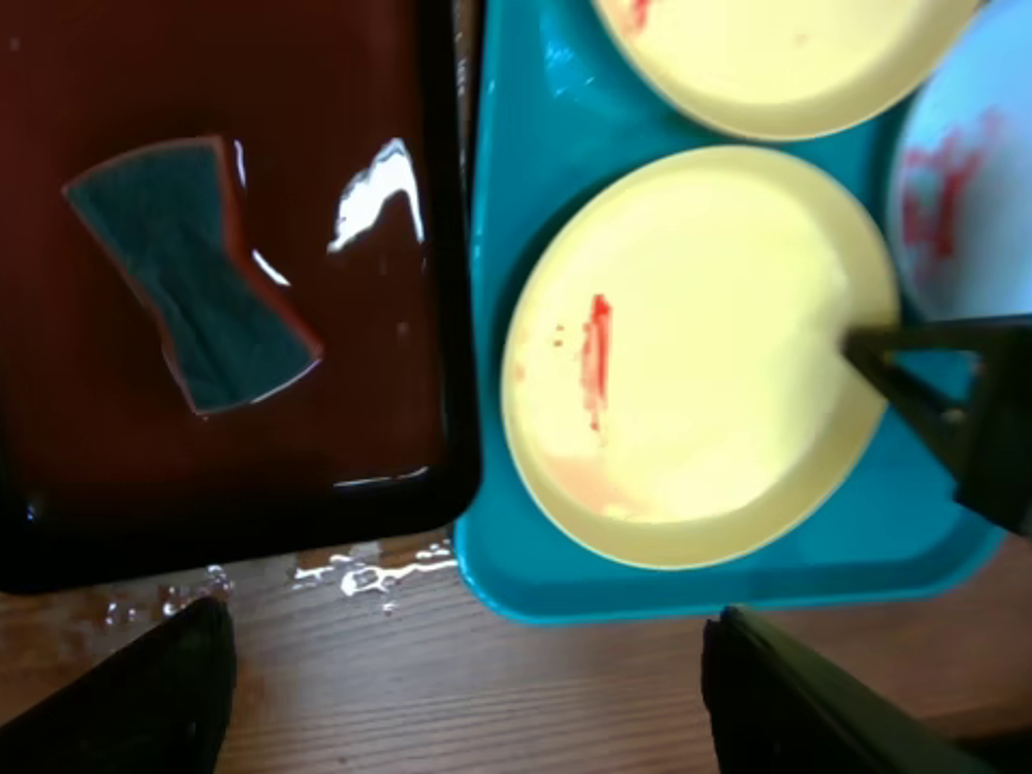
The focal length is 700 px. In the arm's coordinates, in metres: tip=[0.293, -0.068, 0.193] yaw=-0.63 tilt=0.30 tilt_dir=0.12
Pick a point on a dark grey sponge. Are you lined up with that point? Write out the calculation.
Dark grey sponge: pixel (192, 271)
Spot straight below the gripper: (364, 351)
Error right in the picture ≈ -0.060 m
Error up in the picture ≈ 0.034 m
Picture right, in the arm's axes = (cos(yaw), sin(yaw)) = (cos(-0.63), sin(-0.63)) = (0.808, -0.589)
Picture up, in the arm's axes = (-sin(yaw), cos(yaw)) = (0.589, 0.808)
Move = error right × picture right + error up × picture up = -0.060 × (0.808, -0.589) + 0.034 × (0.589, 0.808) = (-0.028, 0.063) m
Target = tip + move = (0.293, -0.068) + (-0.028, 0.063) = (0.265, -0.005) m
Distance to move = √((-0.028)² + 0.063²) = 0.069 m
Lined up (within 0.02 m)? 0.069 ≥ 0.02, so no
